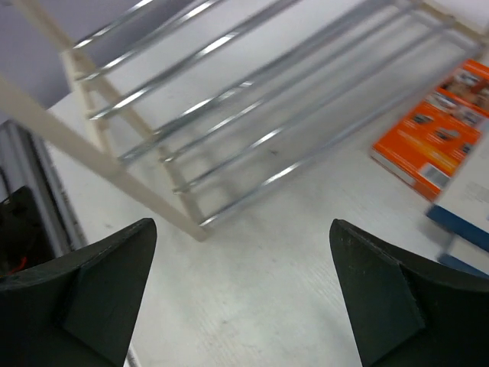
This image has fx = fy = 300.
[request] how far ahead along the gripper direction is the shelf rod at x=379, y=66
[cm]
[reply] 32.0 cm
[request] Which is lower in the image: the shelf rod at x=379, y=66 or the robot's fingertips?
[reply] The robot's fingertips
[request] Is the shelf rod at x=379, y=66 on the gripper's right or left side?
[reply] Right
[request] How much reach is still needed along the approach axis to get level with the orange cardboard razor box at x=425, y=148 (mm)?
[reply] 167 mm
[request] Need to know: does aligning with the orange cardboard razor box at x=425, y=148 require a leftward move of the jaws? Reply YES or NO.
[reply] NO
